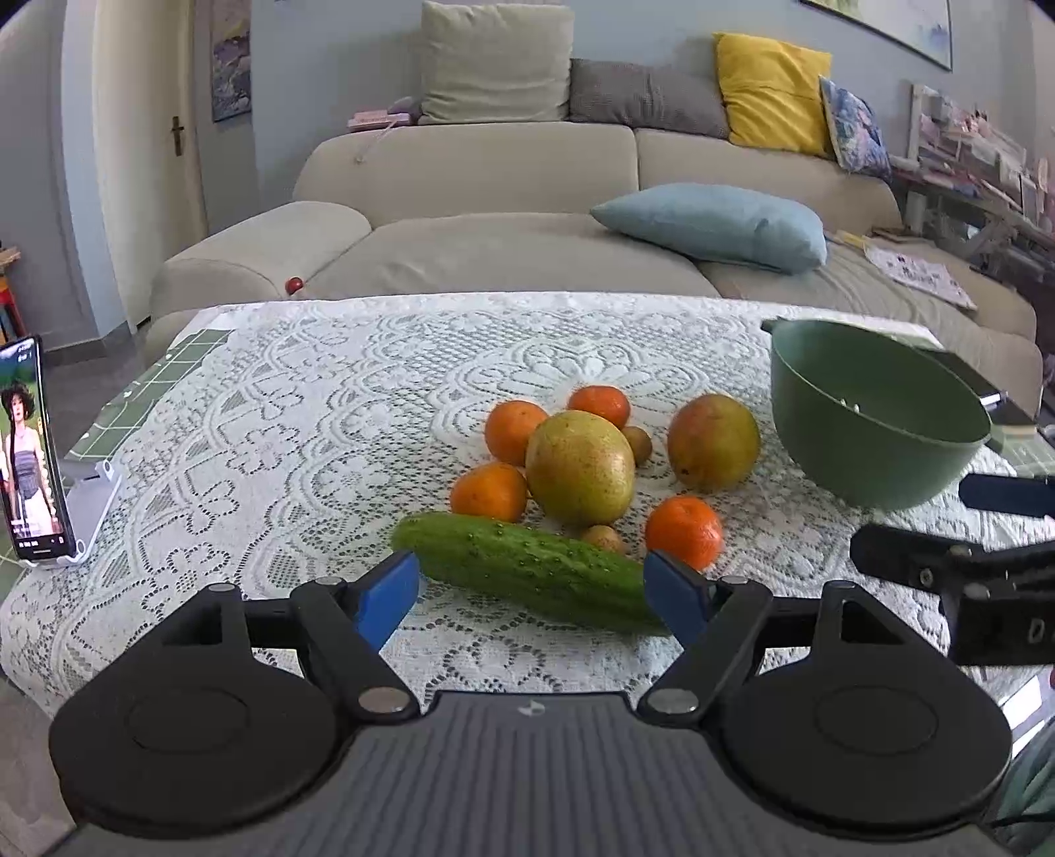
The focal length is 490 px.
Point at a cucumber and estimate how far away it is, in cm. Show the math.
Location: (562, 578)
Opposite edges: (524, 605), (544, 533)
Span in the image = √((544 − 524)² + (605 − 533)²) = 75 px
True span ≈ 3.7 cm
Distance from the camera = focal length × true span / span in the image = 490 × 3.7 / 75 = 24.2 cm
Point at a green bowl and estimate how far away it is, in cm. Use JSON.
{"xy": [895, 379], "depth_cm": 35.9}
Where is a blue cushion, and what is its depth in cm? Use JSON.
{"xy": [701, 221], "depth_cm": 79.4}
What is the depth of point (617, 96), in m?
1.152
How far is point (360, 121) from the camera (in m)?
1.190
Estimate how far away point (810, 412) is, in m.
0.281
